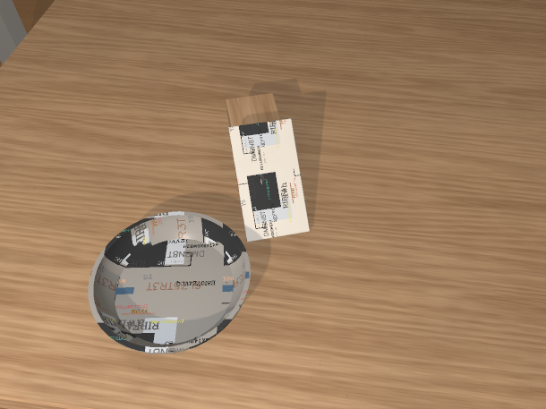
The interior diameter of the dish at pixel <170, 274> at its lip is 11.7 cm.
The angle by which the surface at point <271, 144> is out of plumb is 53 deg.
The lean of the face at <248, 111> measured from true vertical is 90 deg.
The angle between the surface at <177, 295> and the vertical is 90 deg.
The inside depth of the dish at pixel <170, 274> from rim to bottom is 2.0 cm.
